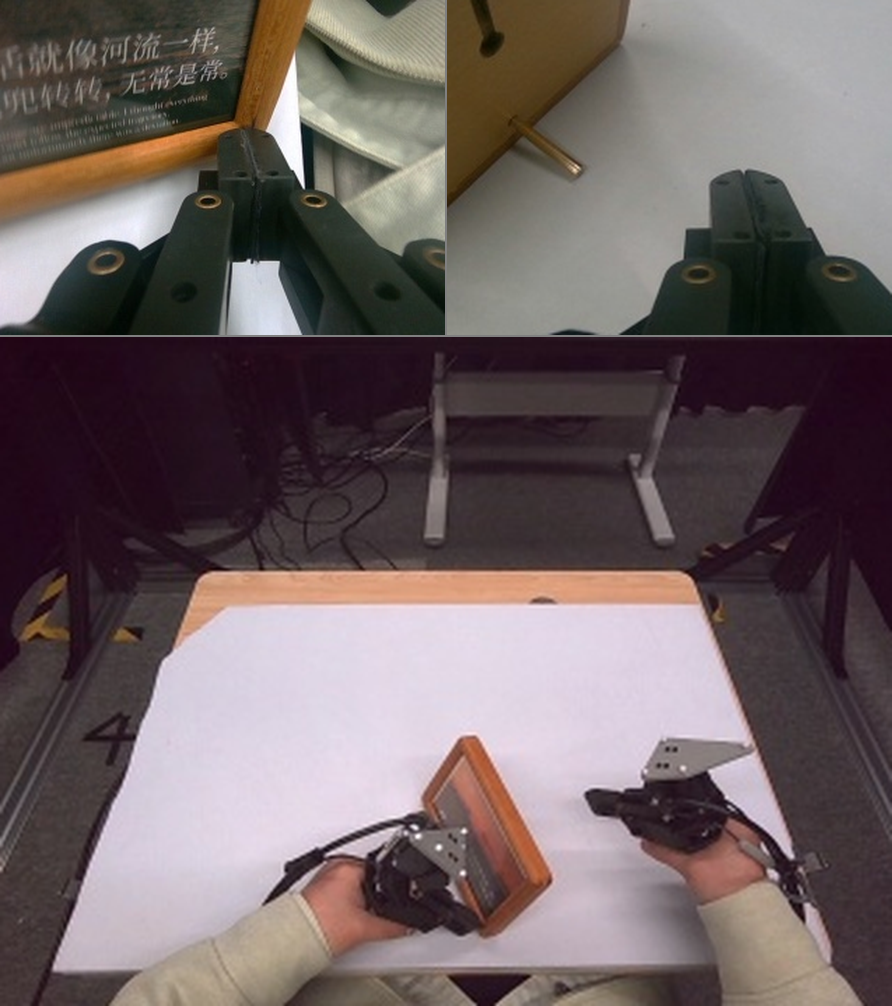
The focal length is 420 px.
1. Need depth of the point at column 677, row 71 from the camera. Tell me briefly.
About 231 millimeters.
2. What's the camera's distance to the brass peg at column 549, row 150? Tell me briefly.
Looks like 199 millimeters.
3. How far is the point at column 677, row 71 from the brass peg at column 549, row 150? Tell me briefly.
About 81 millimeters.
